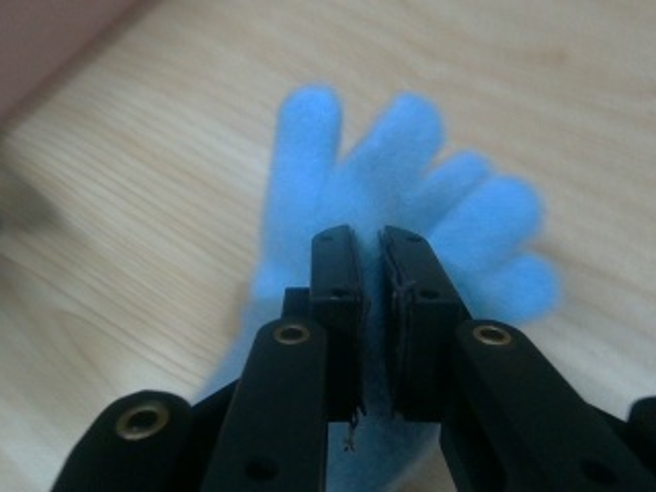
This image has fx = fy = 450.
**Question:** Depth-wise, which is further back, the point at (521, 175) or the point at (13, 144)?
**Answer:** the point at (13, 144)

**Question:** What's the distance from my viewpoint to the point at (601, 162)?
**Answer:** 7.3 in

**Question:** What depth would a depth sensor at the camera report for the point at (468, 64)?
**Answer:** 8.4 in

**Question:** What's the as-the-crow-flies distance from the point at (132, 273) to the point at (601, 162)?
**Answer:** 7.8 in

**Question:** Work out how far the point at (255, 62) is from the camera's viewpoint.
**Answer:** 8.9 in

